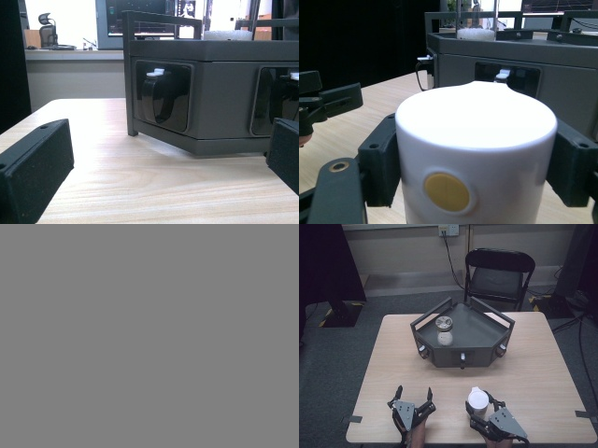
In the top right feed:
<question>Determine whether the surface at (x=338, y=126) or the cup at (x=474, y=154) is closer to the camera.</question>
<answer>I'd say the cup at (x=474, y=154).</answer>
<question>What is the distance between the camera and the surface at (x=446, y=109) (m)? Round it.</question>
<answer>Maybe 0.08 metres.</answer>
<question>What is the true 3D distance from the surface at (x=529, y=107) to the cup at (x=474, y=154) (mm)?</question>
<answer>It comes to 36 millimetres.</answer>
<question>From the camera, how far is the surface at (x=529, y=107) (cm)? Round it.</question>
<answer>It's 8 centimetres away.</answer>
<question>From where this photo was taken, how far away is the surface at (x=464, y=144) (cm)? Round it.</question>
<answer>The depth is 6 centimetres.</answer>
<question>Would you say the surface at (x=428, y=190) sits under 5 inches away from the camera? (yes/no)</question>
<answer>Yes.</answer>
